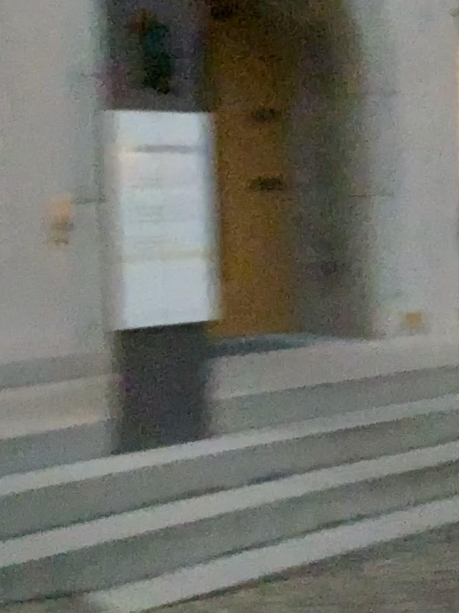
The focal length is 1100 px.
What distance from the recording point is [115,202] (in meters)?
4.78

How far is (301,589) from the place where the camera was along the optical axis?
4.16 meters

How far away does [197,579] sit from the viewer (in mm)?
4182

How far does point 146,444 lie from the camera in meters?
4.95

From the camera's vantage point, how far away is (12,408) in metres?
4.72

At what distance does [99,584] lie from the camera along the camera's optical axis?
406cm

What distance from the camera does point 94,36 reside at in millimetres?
4847

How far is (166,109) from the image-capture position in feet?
16.2

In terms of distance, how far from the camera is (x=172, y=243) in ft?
16.4

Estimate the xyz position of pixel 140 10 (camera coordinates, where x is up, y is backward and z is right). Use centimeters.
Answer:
(131, -487, -39)
